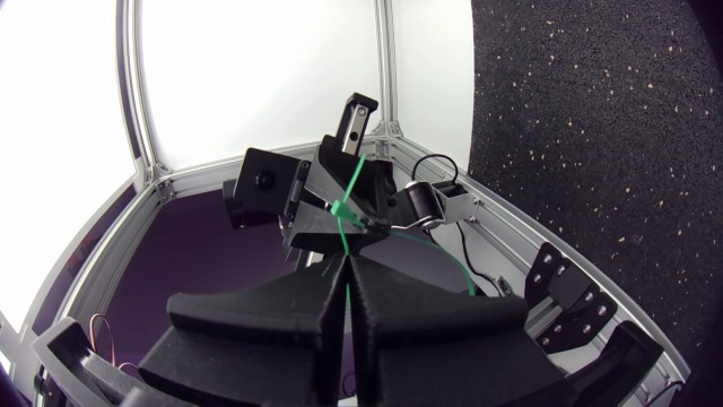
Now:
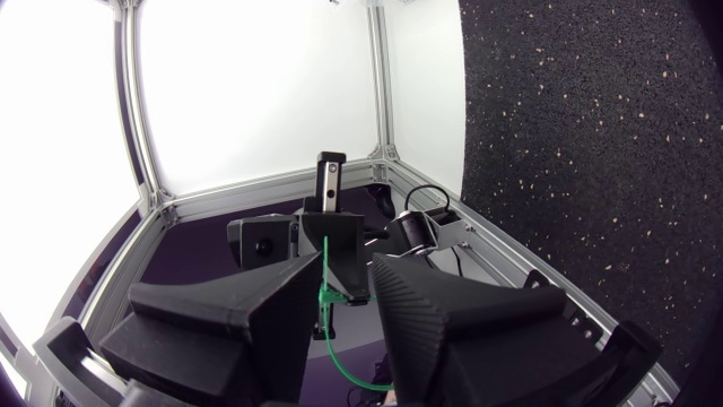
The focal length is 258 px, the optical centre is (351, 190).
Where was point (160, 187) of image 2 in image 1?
[157, 161]
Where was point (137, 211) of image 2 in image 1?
[132, 186]
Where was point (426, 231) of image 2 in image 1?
[433, 202]
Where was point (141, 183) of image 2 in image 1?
[138, 157]
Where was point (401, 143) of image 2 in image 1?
[405, 118]
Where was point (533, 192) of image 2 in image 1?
[544, 163]
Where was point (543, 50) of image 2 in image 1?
[554, 22]
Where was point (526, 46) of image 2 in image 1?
[537, 19]
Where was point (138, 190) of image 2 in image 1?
[134, 164]
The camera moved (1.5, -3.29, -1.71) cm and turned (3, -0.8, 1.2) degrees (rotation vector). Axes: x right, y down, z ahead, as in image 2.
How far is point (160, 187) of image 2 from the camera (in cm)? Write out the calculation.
In image 1: (157, 161)
Lens distortion: too large to triangulate
Estimated depth ≈ 65.8 cm
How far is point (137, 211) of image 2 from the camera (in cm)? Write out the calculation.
In image 1: (132, 186)
Lens distortion: too large to triangulate
Estimated depth ≈ 57.2 cm
